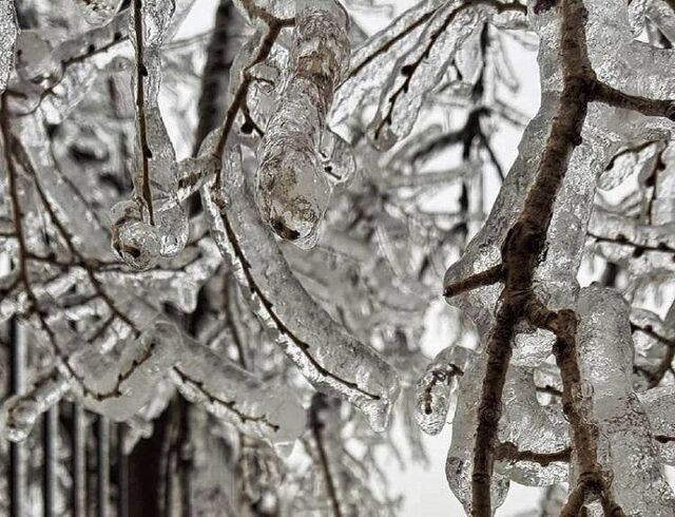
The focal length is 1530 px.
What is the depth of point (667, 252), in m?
0.887
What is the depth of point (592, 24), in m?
0.635
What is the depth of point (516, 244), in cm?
59.1
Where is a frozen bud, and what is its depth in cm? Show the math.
Location: (440, 387)
Edge pixels: (422, 429), (457, 346)
Span in the image = sqrt((457 - 422)**2 + (429 - 346)**2) = 90 px
True span ~ 4.2 cm
Distance from the camera = focal length * true span / span in the image = 1530 * 4.2 / 90 = 71.4 cm
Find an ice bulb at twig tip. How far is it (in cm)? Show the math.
Location: (134, 236)
Edge pixels: (118, 203), (148, 268)
Span in the image = sqrt((148 - 118)**2 + (268 - 203)**2) = 72 px
True span ~ 3.1 cm
Distance from the camera = focal length * true span / span in the image = 1530 * 3.1 / 72 = 65.9 cm
